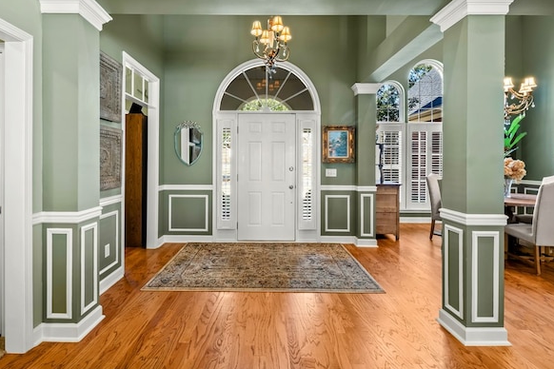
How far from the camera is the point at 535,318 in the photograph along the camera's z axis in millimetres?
2912

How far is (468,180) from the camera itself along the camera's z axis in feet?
8.11

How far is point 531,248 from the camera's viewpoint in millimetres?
5132

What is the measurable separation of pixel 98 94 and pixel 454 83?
2.76 metres

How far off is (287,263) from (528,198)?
3.26m

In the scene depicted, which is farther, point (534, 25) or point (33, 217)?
point (534, 25)

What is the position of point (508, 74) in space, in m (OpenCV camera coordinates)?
(4.33, -2.06, 6.60)

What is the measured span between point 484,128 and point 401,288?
5.99 feet

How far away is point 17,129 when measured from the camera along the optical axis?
7.28 feet

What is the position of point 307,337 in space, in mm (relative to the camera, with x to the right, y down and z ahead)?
(222, 1098, 2534)

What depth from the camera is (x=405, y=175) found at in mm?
7257

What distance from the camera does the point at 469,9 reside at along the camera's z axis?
243cm

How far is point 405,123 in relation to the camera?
720 centimetres

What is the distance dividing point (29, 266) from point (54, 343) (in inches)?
22.7

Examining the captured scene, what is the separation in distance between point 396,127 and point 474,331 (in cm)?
532

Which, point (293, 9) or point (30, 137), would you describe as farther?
point (293, 9)

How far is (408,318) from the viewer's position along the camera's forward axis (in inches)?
113

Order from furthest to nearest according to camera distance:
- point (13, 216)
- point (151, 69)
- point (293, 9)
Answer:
1. point (151, 69)
2. point (293, 9)
3. point (13, 216)

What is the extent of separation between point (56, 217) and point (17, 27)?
1.26m

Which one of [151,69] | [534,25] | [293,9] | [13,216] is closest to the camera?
[13,216]

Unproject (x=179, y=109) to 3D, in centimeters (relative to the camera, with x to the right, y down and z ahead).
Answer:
(-153, -117, 543)

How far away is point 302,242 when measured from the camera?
18.1ft
